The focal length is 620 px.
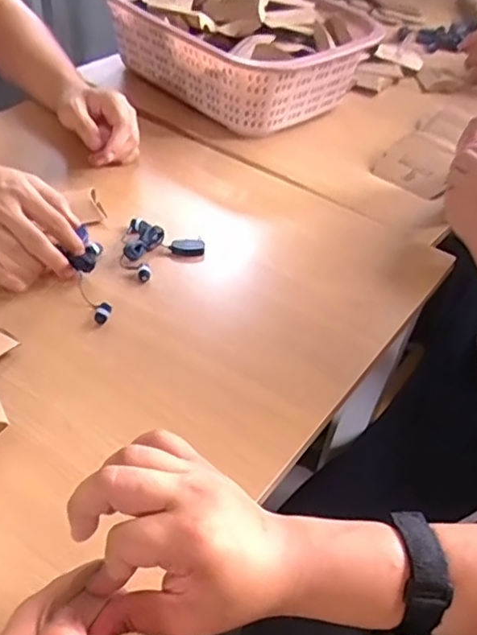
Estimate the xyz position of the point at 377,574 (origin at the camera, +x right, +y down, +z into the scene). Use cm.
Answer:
(7.8, 14.4, 32.7)

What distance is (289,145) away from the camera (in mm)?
822

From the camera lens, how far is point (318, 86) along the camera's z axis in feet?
2.76

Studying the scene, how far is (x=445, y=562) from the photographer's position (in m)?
0.33

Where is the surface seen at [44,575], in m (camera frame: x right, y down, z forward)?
(-0.127, 0.169, 0.384)

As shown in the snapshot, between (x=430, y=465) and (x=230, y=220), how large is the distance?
1.679ft

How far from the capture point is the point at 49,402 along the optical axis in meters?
0.49

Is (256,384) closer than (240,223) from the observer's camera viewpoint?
Yes

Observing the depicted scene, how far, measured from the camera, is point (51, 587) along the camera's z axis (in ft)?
0.98

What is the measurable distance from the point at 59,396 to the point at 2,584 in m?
0.16

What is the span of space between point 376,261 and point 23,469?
41.1 cm

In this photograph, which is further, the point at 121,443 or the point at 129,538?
the point at 121,443

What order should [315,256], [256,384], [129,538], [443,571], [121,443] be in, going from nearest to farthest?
[129,538] < [443,571] < [121,443] < [256,384] < [315,256]

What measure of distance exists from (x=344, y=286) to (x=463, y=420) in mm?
387

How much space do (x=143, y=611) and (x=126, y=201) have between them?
51.2cm

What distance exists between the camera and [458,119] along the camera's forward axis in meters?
0.88

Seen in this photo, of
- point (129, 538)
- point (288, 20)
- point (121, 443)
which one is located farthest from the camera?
point (288, 20)

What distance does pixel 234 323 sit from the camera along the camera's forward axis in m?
0.59

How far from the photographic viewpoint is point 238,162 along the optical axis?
796 millimetres

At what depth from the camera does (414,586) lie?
328 millimetres

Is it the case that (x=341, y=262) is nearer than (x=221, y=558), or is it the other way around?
(x=221, y=558)

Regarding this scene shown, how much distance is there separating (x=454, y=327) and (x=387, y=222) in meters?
0.20

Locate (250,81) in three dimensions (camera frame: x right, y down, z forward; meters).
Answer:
(0.015, -0.282, 0.798)
